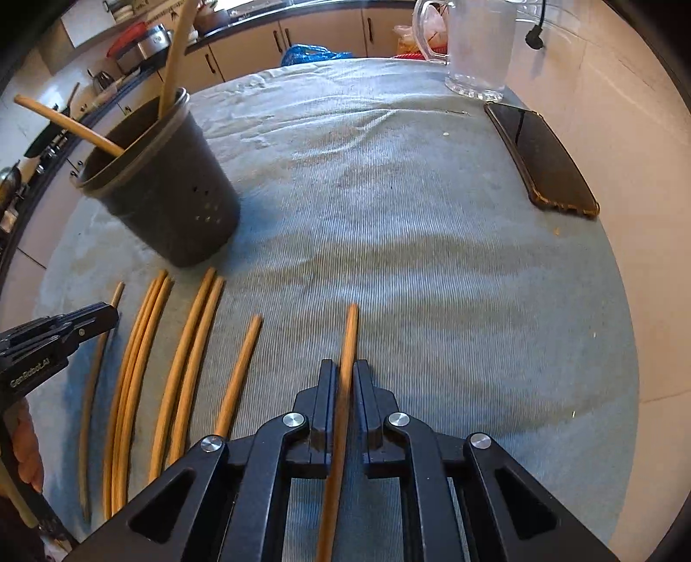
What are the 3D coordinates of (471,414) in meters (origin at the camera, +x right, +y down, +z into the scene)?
(0.066, 0.058, 0.113)

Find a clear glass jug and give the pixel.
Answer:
[475,47]

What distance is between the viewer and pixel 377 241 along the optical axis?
0.511 feet

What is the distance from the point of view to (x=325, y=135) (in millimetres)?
204

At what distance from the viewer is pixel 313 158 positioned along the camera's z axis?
0.632 ft

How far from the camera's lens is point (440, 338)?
0.13 meters

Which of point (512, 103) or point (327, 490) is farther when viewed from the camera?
point (512, 103)

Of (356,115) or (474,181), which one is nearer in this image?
(474,181)

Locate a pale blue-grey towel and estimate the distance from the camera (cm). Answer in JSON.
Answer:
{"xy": [432, 268], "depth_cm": 14.5}

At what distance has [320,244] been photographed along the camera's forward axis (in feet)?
0.52

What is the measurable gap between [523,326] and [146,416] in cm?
24.3

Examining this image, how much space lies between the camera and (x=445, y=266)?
0.14 meters

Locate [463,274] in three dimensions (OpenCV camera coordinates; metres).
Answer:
(0.071, -0.014, 0.141)

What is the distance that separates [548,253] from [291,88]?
34.2 cm

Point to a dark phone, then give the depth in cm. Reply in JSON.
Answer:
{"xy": [541, 159], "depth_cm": 16.4}

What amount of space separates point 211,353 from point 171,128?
0.13 m

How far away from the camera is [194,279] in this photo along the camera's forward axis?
0.16m

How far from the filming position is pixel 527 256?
0.14 m

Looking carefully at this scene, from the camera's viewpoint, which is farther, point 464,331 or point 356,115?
point 356,115
